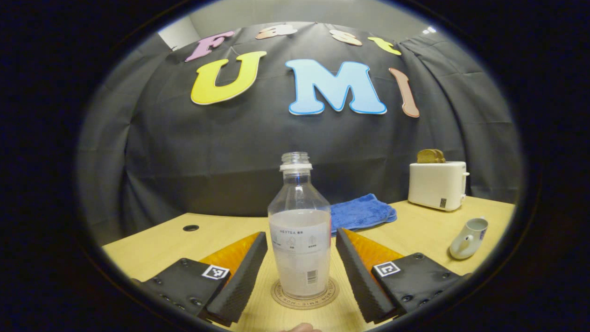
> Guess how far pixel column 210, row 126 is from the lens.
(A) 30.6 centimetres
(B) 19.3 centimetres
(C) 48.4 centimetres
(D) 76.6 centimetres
C
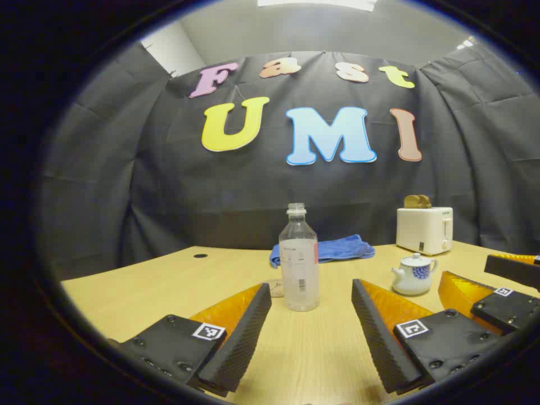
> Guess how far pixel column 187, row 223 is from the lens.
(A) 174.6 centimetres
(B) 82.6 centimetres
B
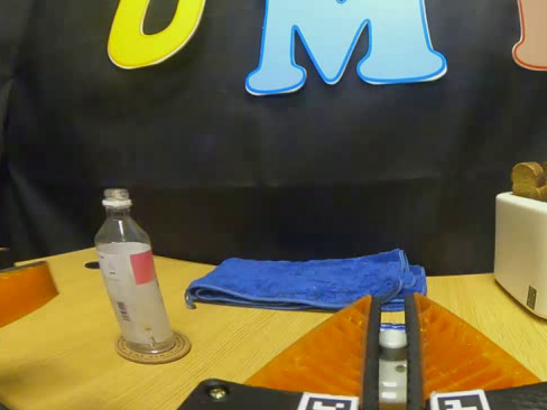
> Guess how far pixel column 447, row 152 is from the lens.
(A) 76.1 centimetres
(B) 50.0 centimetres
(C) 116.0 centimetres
B
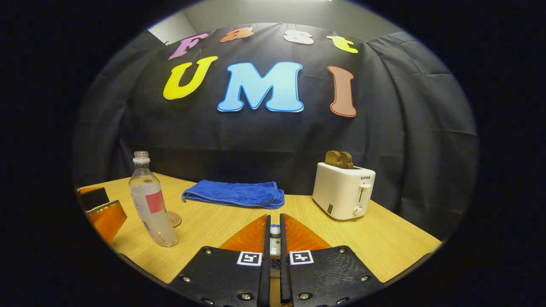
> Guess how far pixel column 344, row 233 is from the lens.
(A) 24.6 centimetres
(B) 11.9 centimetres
A
